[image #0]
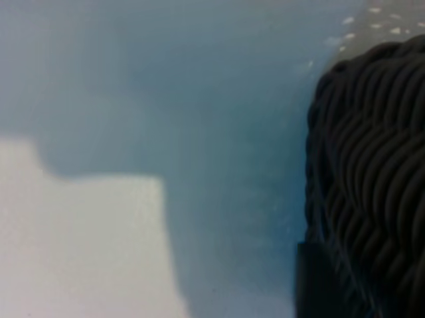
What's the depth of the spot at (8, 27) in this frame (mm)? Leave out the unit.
100
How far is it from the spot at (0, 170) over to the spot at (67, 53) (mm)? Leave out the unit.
44
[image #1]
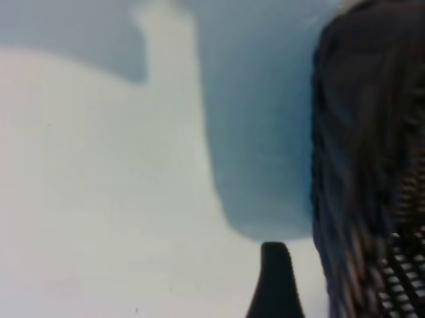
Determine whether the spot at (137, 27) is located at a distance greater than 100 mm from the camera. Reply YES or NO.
YES
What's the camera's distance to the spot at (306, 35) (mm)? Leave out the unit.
155
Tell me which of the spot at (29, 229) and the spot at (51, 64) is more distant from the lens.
spot at (29, 229)
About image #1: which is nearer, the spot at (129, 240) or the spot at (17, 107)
spot at (17, 107)
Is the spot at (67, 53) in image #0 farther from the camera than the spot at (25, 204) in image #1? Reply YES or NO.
NO
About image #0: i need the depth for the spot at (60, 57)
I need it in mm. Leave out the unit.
104
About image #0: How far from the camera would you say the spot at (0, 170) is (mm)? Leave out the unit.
111
